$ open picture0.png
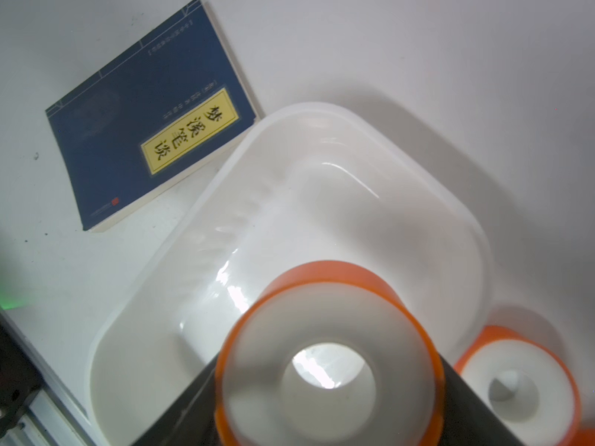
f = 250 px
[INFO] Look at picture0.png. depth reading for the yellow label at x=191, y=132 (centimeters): 23.0
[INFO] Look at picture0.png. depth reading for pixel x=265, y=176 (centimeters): 19.4
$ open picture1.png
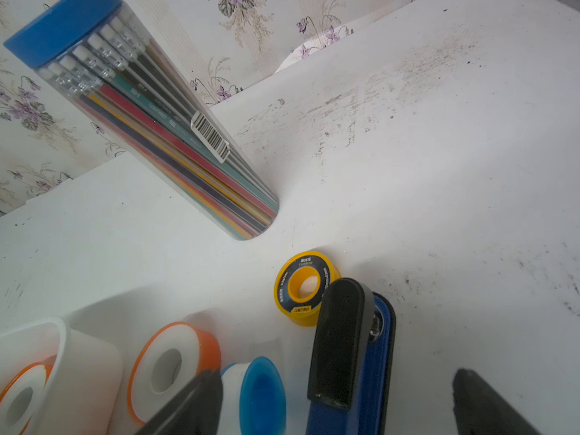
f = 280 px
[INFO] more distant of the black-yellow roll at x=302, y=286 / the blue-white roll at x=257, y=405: black-yellow roll
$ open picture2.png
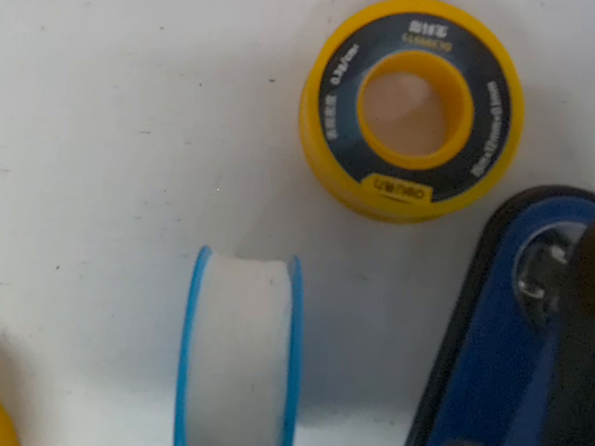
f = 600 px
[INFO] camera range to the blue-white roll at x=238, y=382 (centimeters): 12.2
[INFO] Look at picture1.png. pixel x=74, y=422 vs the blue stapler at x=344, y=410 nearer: blue stapler at x=344, y=410
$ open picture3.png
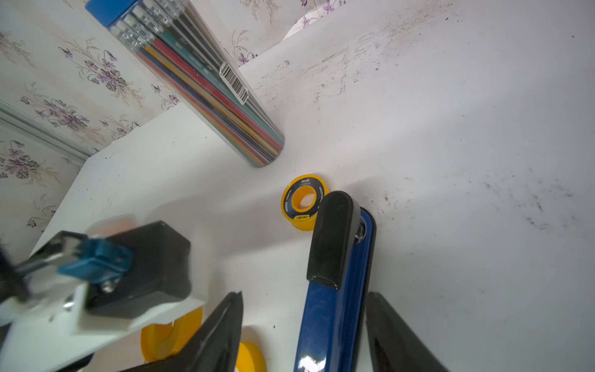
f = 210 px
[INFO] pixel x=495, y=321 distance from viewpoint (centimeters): 13.4
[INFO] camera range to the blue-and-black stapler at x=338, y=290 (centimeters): 13.5
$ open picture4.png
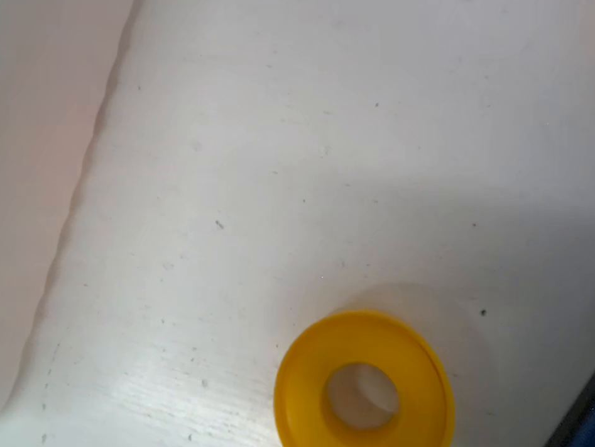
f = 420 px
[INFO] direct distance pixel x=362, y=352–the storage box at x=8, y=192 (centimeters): 12.0
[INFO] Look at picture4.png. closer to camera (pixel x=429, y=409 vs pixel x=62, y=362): pixel x=429, y=409
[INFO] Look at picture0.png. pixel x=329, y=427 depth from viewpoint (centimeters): 8.1
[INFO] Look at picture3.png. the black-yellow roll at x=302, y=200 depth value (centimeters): 22.9
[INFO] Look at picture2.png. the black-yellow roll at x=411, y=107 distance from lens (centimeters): 17.5
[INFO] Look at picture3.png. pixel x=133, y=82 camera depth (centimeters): 56.3
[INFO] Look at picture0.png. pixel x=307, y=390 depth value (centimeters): 9.0
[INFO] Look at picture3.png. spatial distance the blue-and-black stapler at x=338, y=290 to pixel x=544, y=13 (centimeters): 34.1
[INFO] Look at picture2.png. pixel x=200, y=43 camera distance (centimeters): 17.5
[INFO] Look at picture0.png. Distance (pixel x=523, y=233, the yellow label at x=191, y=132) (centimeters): 27.9
